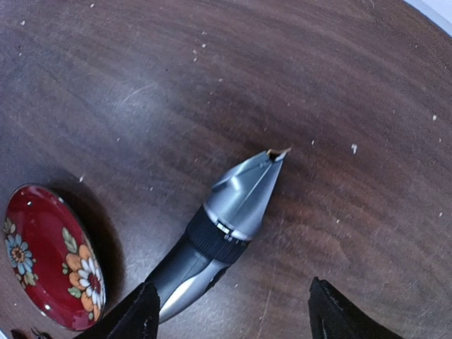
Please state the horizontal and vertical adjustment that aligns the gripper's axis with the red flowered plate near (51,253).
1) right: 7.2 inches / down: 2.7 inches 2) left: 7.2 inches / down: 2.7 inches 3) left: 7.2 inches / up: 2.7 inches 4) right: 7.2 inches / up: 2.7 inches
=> 2
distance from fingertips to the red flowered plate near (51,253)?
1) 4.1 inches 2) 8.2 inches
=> 2
